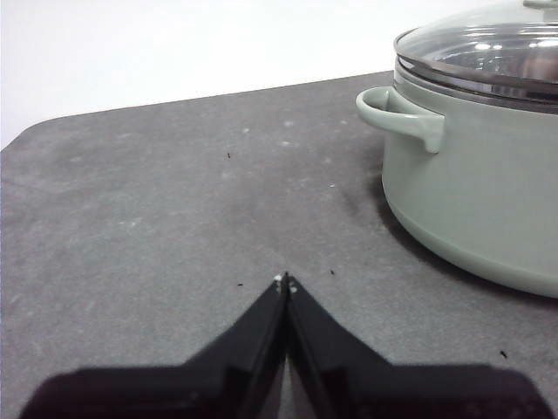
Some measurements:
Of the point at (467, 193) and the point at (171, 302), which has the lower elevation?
The point at (171, 302).
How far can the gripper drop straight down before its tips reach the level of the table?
Approximately 11.8cm.
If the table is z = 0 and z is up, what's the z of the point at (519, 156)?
Approximately 10.9cm.
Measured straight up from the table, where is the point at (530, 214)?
Approximately 7.6cm.
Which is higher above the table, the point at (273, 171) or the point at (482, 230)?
The point at (482, 230).
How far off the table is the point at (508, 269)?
Approximately 3.5cm.
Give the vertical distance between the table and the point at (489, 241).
Approximately 5.1cm.
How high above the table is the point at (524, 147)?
Approximately 11.4cm.
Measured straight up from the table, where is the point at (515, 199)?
Approximately 8.4cm.
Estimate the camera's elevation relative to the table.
Approximately 21.2cm.
